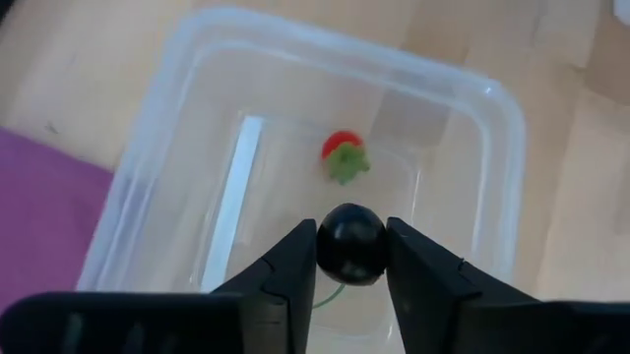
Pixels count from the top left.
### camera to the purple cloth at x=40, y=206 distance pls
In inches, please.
6.5 in

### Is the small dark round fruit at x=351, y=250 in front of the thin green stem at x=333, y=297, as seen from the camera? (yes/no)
Yes

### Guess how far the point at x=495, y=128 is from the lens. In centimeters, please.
22.4 cm

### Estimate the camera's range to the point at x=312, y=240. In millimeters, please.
87 mm

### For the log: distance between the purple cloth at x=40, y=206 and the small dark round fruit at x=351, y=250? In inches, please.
6.7 in

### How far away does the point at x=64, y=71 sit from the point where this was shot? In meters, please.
0.191 m

